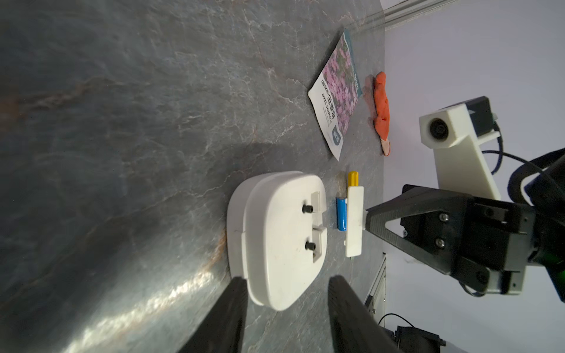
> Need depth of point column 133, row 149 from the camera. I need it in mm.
98 mm.
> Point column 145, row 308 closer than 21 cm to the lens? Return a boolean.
True
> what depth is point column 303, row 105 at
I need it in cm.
22.7 cm.
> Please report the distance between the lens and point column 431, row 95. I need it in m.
0.573 m.
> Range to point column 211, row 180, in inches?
5.2 in.
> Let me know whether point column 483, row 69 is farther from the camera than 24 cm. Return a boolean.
True
